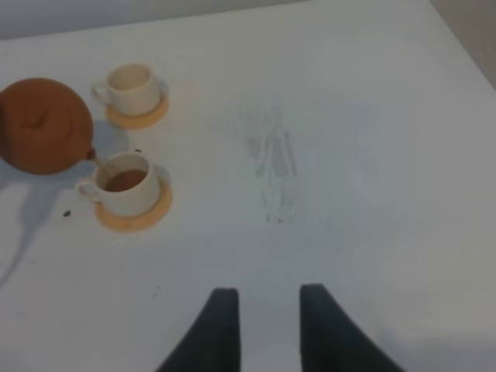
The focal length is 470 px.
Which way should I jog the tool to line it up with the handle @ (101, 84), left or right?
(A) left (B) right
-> (A)
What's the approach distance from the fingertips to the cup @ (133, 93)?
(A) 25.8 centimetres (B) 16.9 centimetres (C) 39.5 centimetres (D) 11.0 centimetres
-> (C)
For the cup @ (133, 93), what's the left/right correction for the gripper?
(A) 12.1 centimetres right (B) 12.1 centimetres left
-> (B)
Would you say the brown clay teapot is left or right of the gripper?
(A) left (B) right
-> (A)
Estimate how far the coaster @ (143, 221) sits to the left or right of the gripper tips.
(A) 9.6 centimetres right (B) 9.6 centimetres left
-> (B)
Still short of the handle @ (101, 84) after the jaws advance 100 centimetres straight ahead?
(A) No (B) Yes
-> (A)
